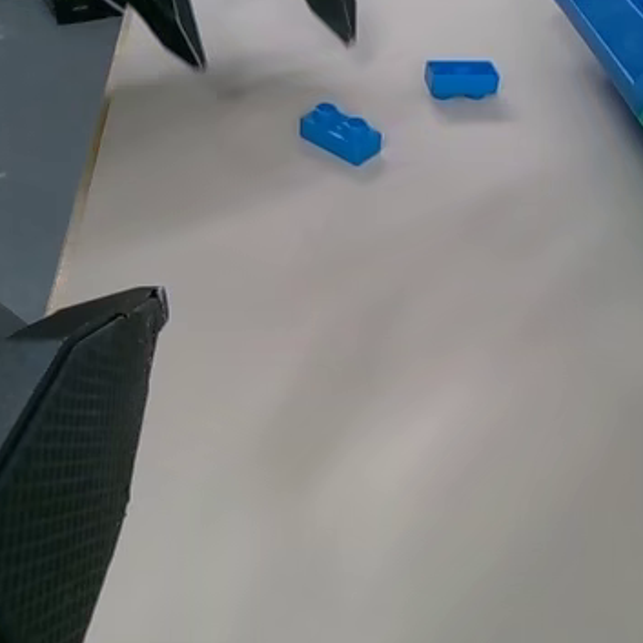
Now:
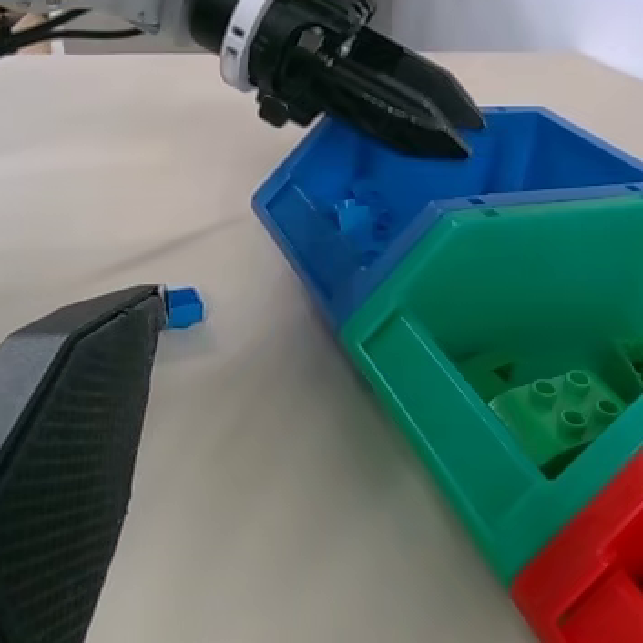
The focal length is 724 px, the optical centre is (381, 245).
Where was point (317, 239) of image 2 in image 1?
[628, 23]
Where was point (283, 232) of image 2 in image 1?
[588, 16]
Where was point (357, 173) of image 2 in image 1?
out of view
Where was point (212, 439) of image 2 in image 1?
[505, 194]
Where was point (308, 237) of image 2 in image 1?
[617, 21]
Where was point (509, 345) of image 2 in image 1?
out of view
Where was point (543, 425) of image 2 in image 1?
out of view
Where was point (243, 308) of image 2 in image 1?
[536, 90]
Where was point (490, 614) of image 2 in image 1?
out of view
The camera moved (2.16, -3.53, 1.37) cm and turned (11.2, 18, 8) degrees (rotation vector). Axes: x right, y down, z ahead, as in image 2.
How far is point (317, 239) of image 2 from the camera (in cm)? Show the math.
Same point in image 1: (628, 23)
Lens distortion: small
Corrected for the turn = (628, 23) rotated by (-11.2, -18, -8) degrees = (366, 164)
Parallax in y = 164 - 239 = -75 px
Pixels from centre = 164 - 245 = -81 px
Depth = (focal length × move down - pixels from centre × move ahead) / parallax = (724 × (-3.53) - (-81) × 1.37) / (-75) = (-2555.72 - (-110.97)) / (-75) = -2444.75 / (-75) = 32.6 cm
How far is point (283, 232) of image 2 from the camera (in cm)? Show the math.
Same point in image 1: (588, 16)
Lens distortion: small
Corrected for the turn = (588, 16) rotated by (-11.2, -18, -8) degrees = (330, 161)
Parallax in y = 161 - 232 = -71 px
Pixels from centre = 161 - 245 = -84 px
Depth = (focal length × move down - pixels from centre × move ahead) / parallax = (724 × (-3.53) - (-84) × 1.37) / (-71) = (-2555.72 - (-115.08)) / (-71) = -2440.64 / (-71) = 34.4 cm
